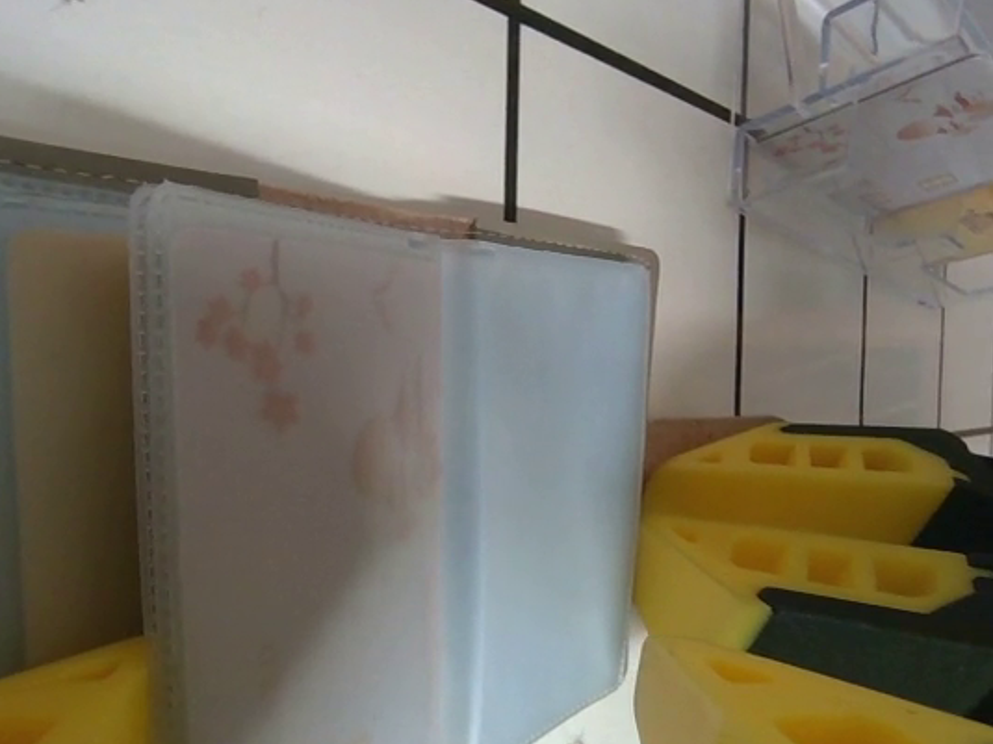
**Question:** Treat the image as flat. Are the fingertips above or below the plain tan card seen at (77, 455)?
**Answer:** Below.

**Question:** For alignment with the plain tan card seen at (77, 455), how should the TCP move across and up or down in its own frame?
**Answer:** Left: 4.3 cm, then up: 2.6 cm.

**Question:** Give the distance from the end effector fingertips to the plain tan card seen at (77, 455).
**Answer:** 5.1 cm.

